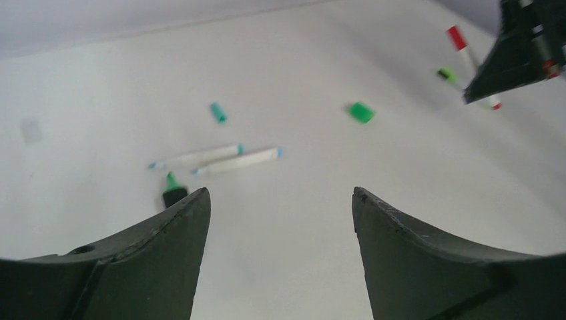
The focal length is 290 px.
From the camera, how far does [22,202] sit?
29.9 centimetres

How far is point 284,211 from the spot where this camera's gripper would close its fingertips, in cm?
17.7

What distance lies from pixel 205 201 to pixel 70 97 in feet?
1.251

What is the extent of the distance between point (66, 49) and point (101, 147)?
0.232 metres

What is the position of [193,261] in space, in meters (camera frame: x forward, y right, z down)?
(0.120, -0.038, 0.042)

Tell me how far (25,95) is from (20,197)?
0.571ft

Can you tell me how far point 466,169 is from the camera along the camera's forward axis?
38.5 centimetres

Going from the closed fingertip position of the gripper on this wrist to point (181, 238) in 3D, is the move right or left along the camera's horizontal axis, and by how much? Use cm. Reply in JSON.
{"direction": "left", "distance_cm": 3.7}

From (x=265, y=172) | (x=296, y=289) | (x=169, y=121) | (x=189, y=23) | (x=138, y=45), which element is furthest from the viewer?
(x=189, y=23)

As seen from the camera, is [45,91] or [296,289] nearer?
[296,289]

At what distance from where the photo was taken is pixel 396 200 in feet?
1.133

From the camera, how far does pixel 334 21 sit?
59.7 centimetres

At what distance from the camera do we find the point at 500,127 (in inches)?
17.46

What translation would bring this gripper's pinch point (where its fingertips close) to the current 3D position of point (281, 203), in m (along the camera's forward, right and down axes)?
(0.179, -0.001, 0.030)

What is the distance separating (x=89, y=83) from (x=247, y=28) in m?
0.289

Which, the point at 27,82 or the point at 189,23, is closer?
the point at 27,82

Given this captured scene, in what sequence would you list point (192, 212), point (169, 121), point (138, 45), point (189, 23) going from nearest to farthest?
1. point (192, 212)
2. point (169, 121)
3. point (138, 45)
4. point (189, 23)

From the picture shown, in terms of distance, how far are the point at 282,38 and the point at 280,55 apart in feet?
0.188

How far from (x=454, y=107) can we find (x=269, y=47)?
331 mm

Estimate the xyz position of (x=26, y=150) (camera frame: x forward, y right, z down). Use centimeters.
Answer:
(33.8, -30.7, -1.3)

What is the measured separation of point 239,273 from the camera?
0.278m

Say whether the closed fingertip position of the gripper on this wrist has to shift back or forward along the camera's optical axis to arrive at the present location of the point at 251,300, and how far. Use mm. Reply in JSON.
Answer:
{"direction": "forward", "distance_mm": 115}

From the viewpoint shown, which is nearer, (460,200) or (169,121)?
(460,200)

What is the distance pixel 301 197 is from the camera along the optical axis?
336 millimetres

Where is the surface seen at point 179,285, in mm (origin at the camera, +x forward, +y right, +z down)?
(104, -39, 46)

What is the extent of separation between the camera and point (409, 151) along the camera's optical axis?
0.396m

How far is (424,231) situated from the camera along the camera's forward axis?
89 mm
